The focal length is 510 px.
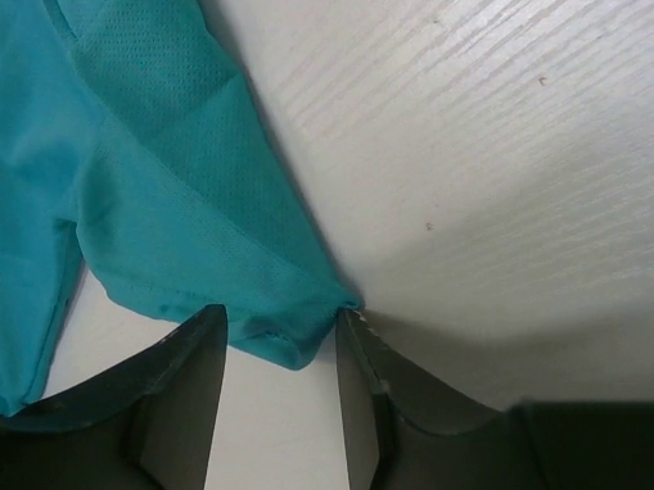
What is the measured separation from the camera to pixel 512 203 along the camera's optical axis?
108mm

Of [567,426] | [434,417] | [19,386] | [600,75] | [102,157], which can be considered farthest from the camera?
[19,386]

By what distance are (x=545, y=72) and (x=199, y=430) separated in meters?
0.10

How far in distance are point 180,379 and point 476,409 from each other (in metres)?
0.05

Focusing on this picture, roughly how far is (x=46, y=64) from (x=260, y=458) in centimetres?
19.1

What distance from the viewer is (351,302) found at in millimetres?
144

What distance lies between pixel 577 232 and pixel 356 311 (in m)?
0.06

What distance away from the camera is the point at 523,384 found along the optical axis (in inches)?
4.64

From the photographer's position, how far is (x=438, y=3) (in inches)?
4.18

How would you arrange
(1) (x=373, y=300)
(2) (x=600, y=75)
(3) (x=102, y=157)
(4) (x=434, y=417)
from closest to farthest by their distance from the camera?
(4) (x=434, y=417) → (2) (x=600, y=75) → (1) (x=373, y=300) → (3) (x=102, y=157)

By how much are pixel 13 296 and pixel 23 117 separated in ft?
0.48

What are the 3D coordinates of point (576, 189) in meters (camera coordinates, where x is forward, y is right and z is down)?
(0.100, 0.048, -0.011)

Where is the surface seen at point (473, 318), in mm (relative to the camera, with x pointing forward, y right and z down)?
(121, 35, 18)

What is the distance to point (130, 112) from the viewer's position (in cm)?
15.0

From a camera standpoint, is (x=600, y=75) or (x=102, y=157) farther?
(x=102, y=157)

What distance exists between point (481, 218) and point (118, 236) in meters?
0.14

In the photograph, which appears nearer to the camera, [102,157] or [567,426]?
[567,426]

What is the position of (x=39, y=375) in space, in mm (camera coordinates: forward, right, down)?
(346, -207, 94)

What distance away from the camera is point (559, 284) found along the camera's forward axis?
4.18 inches

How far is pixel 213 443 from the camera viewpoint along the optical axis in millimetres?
220

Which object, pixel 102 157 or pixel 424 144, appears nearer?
pixel 424 144

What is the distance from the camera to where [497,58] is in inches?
4.01

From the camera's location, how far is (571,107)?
0.10 m
